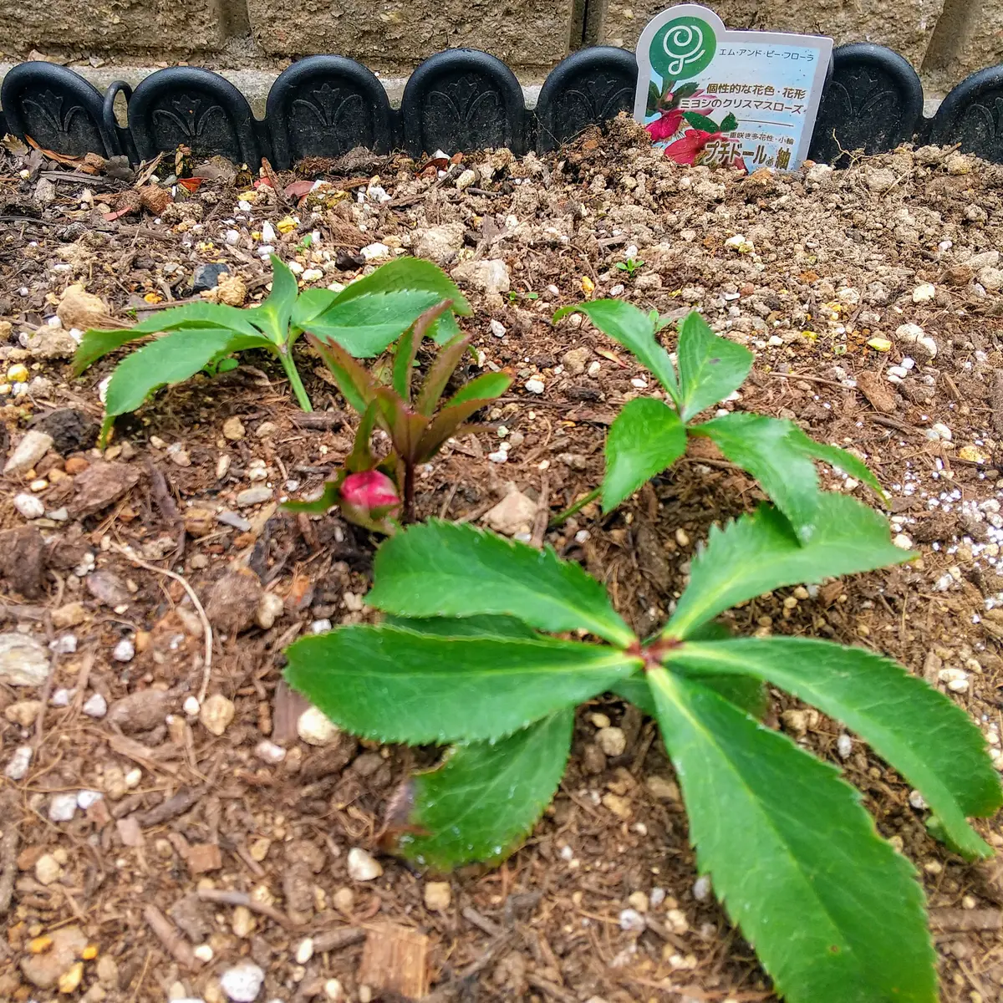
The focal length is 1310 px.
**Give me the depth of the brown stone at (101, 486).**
39.2 centimeters

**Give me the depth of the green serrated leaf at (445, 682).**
33.0 centimeters

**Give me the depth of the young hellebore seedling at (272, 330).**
41.9 centimeters

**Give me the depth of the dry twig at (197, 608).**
37.1 centimeters

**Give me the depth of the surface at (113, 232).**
51.0 centimeters

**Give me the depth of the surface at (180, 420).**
42.0 centimeters

